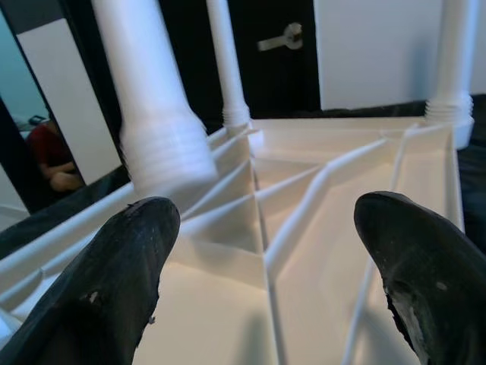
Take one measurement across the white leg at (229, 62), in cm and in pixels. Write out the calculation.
Physical size ≈ 3.7 cm
Edges: (217, 64), (237, 61)
Size in the image = √((237 - 217)² + (64 - 61)²) = 20 px
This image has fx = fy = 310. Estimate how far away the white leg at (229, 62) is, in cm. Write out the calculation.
Distance from the camera = focal length × physical size / size in the image = 310 × 3.7 / 20 = 57.4 cm
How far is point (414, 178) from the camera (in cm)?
31.2
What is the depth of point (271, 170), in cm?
39.7
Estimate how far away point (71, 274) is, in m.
0.062
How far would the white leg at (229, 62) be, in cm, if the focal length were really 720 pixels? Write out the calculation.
Distance from the camera = focal length × physical size / size in the image = 720 × 3.7 / 20 = 133.2 cm
